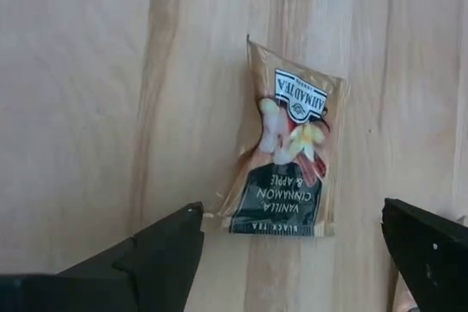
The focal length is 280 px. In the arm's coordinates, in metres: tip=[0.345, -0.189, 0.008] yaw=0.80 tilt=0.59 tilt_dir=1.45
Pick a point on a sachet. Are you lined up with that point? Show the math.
Sachet: at (284, 143)
Where the gripper would land: (283, 205)
Error right in the picture ≈ -0.001 m
Error up in the picture ≈ 0.025 m
Picture right, in the arm's axes = (cos(yaw), sin(yaw)) = (cos(0.80), sin(0.80)) = (0.697, 0.717)
Picture up, in the arm's axes = (-sin(yaw), cos(yaw)) = (-0.717, 0.697)
Move = error right × picture right + error up × picture up = -0.001 × (0.697, 0.717) + 0.025 × (-0.717, 0.697) = (-0.019, 0.017) m
Goal = tip + move = (0.345, -0.189) + (-0.019, 0.017) = (0.326, -0.172) m
Length of the move = √((-0.019)² + 0.017²) = 0.025 m
Lined up (within 0.02 m)? 0.025 ≥ 0.02, so no
